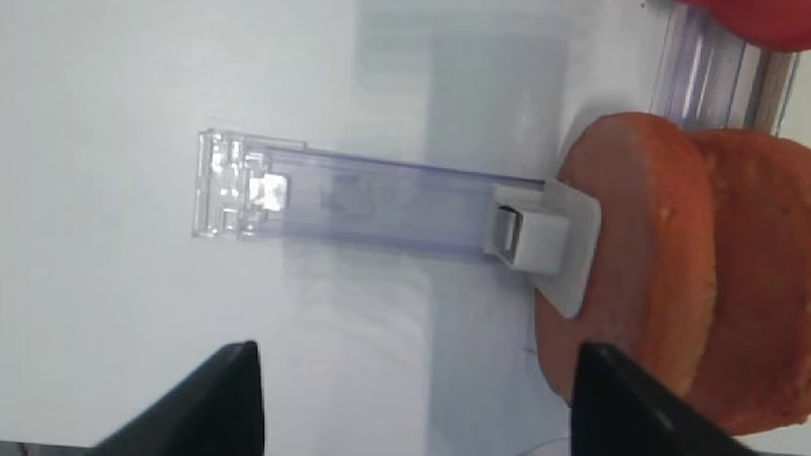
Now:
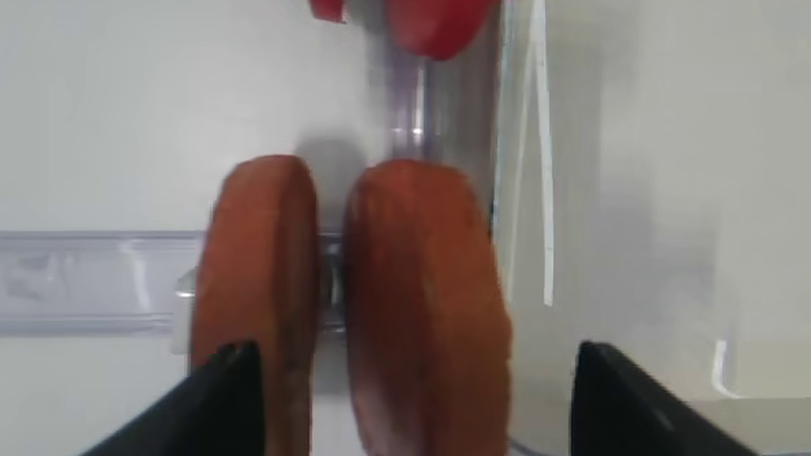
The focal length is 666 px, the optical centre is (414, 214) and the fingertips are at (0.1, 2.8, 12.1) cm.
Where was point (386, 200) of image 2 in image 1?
[751, 160]
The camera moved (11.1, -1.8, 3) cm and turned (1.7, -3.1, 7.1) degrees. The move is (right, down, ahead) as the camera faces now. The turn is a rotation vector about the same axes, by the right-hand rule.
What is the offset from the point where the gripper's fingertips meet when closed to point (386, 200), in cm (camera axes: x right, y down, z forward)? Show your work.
In image 1: (751, 160)
Lens distortion: small
Without the rotation = (751, 160) rotated by (-1.7, 3.1, -7.1) degrees = (788, 134)
Shift in x = 788 − 386 = 402 px
Pixels from centre = 788 − 414 = 374 px
Depth = (focal length × move right − pixels from centre × move ahead) ÷ shift = (666 × 11.1 − 374 × 3) ÷ 402 = (7392.6 − 1122) ÷ 402 = 6270.6 ÷ 402 = 15.6 cm
Right of the camera = (x − centre x) × depth ÷ focal length = (386 − 414) × 15.6 ÷ 666 = -0.7 cm
Down from the camera = (y − centre y) × depth ÷ focal length = (200 − 214) × 15.6 ÷ 666 = -0.3 cm
From the fingertips = (right, down, depth) − fingertips = (-0.7, -0.3, 15.6) − (0.1, 2.8, 12.1) = (-0.8, -3.1, 3.5) cm
Between the fingers? no
